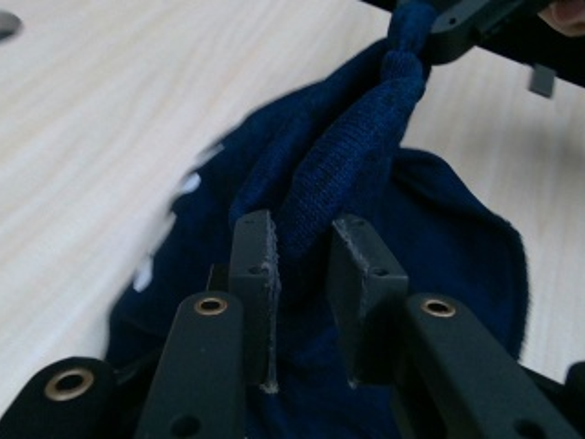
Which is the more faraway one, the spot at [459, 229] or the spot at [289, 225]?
spot at [459, 229]
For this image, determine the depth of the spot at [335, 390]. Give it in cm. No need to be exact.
20
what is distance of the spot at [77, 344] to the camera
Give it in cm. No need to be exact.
19
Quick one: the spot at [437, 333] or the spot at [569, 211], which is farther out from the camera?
spot at [569, 211]
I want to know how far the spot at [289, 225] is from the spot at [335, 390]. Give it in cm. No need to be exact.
13
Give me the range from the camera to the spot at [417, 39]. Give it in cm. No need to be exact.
18
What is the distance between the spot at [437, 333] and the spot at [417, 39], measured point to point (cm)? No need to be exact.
15
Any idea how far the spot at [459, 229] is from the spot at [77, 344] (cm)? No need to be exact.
24
